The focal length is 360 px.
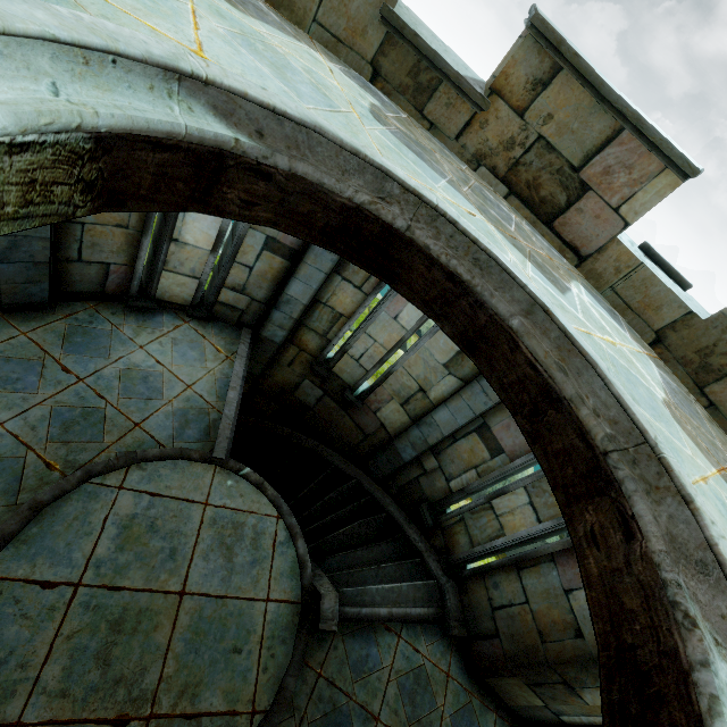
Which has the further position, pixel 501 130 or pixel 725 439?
pixel 501 130

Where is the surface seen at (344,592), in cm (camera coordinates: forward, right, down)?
(508, -26, 320)

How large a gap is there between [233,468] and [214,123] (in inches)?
180

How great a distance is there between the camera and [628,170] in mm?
4105

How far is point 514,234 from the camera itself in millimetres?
3693

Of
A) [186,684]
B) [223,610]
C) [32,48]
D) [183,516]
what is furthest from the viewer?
[183,516]

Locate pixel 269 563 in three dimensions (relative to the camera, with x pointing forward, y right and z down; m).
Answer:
(4.80, -1.24, 2.65)

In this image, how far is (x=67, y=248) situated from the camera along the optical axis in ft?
15.4

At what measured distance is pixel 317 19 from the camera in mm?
3715

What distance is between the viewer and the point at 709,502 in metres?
2.16

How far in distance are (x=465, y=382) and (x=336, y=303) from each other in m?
2.57

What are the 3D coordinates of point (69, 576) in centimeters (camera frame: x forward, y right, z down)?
(370, -299, 217)

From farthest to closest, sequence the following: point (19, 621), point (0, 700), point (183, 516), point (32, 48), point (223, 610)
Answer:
point (183, 516) > point (223, 610) > point (19, 621) > point (0, 700) > point (32, 48)

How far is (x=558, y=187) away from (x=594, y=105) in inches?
33.4

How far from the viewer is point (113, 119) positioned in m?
1.34

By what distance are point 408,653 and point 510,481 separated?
46.3 ft

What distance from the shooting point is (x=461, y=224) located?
2.50 metres

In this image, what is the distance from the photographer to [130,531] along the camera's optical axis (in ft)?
13.7

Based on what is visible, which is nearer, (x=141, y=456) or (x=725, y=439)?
(x=725, y=439)

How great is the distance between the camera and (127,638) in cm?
367

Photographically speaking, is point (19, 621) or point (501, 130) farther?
point (501, 130)

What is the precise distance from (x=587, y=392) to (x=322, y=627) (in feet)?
13.9

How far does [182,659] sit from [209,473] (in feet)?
6.64
